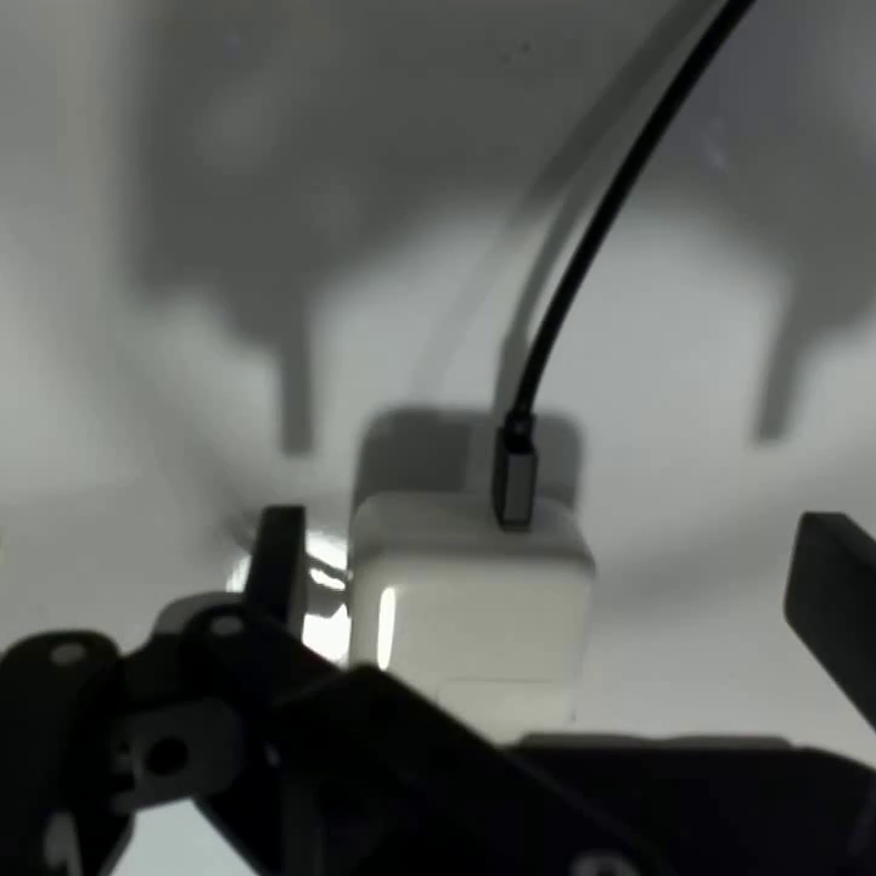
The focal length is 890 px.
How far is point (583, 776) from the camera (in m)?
0.089
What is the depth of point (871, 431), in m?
0.184
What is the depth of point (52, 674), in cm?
10.3
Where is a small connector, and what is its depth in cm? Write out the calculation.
Location: (515, 460)
Endpoints: (514, 415), (514, 529)
Apparent span = 529 − 415 = 114 px
Physical span ≈ 2.1 cm
Depth = focal length × physical span / apparent span = 890 × 2.1 / 114 = 16.4 cm
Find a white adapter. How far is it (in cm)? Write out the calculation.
Location: (471, 591)
Endpoints: (350, 611), (587, 621)
Apparent span = √((587 − 350)² + (621 − 611)²) = 237 px
Physical span ≈ 4.3 cm
Depth = focal length × physical span / apparent span = 890 × 4.3 / 237 = 16.1 cm
